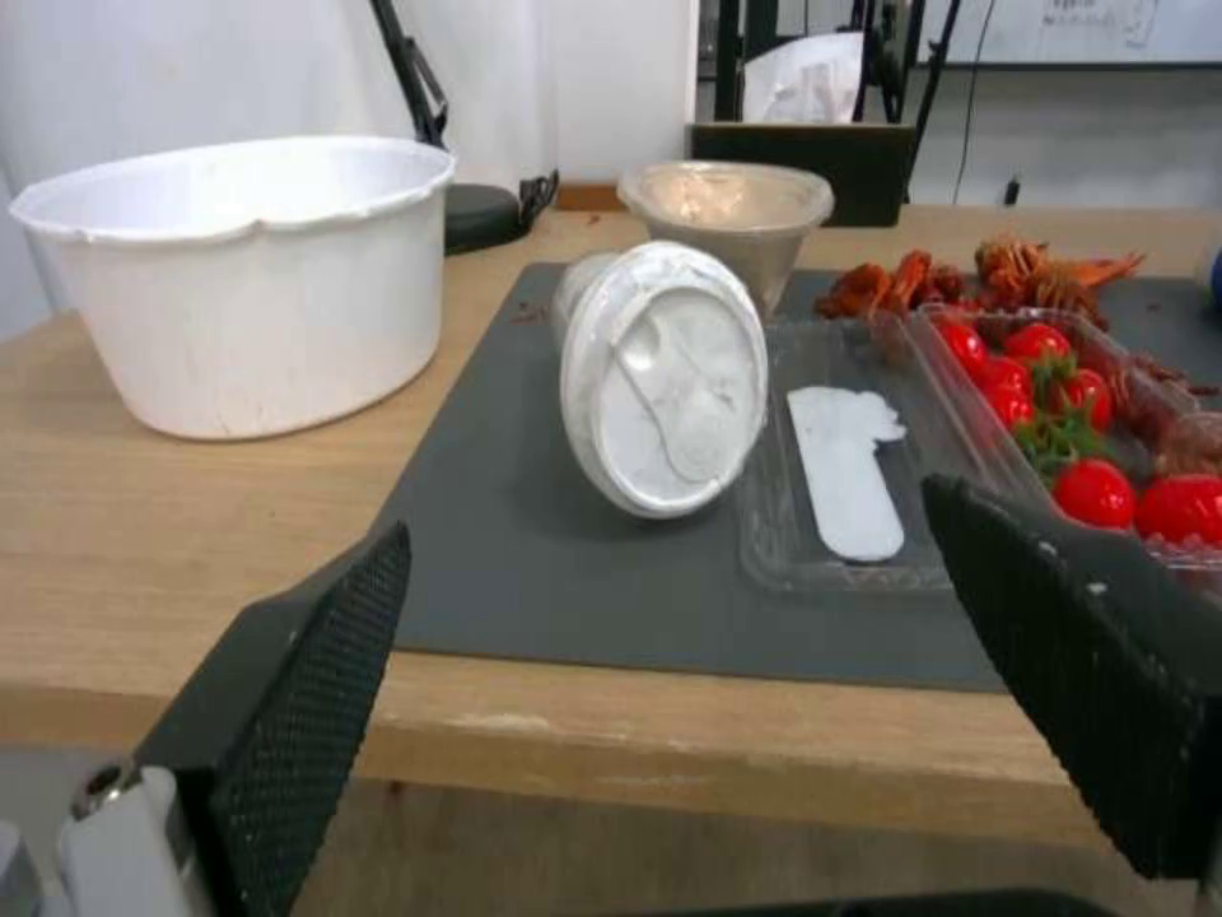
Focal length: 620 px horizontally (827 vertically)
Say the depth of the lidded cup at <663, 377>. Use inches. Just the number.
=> 9.6
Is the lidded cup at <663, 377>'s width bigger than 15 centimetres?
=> no
